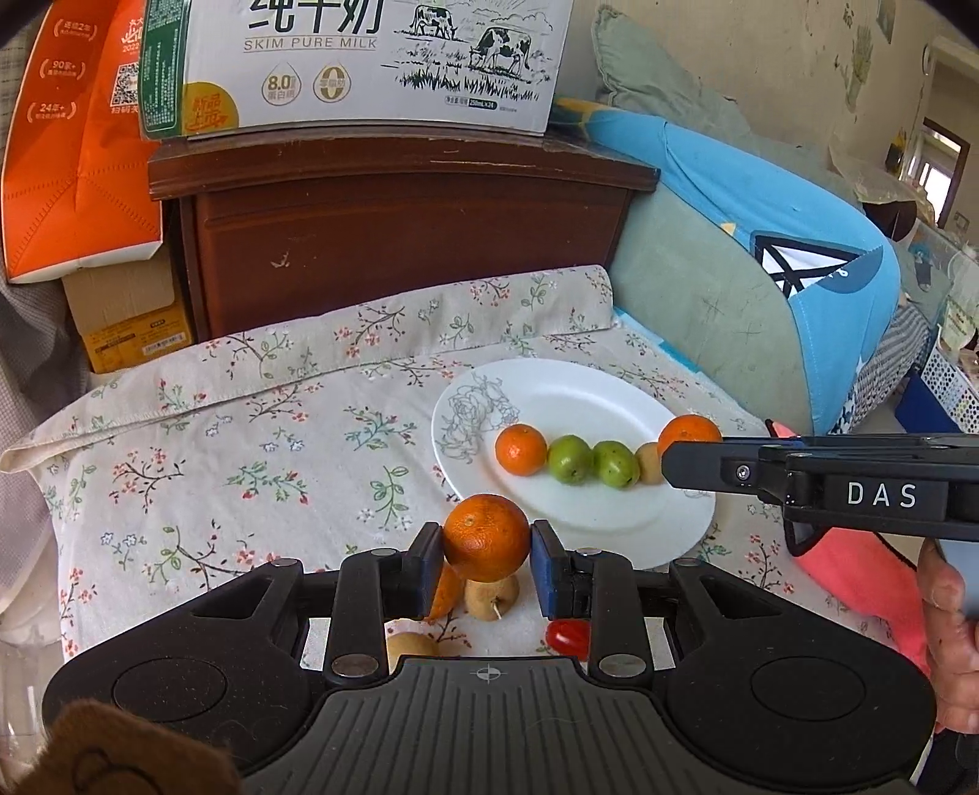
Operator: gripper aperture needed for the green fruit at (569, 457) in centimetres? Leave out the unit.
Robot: 2.8
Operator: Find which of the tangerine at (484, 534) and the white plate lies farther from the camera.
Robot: white plate
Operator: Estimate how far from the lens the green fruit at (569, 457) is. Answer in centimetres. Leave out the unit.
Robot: 27.6
